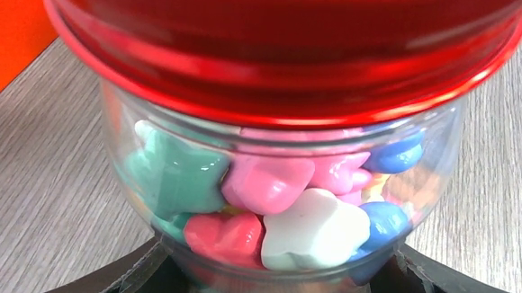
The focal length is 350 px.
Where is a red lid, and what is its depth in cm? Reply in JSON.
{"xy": [271, 49], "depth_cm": 4.6}
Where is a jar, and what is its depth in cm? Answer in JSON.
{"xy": [283, 114], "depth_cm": 5.3}
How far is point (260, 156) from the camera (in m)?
0.07
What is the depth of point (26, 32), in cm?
19.5
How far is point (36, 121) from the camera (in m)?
0.18
